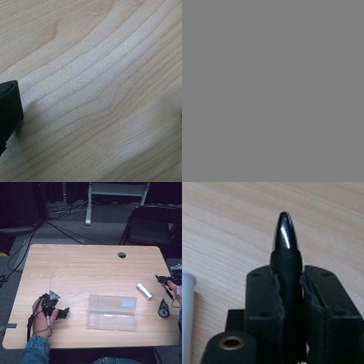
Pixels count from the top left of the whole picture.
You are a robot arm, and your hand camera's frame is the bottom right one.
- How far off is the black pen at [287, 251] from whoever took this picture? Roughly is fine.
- ~10 centimeters
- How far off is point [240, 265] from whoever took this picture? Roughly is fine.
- ~21 centimeters
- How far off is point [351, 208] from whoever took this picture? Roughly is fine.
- ~23 centimeters
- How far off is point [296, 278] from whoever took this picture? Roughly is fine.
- ~10 centimeters
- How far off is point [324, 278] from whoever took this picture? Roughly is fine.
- ~9 centimeters
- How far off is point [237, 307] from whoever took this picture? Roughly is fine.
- ~19 centimeters
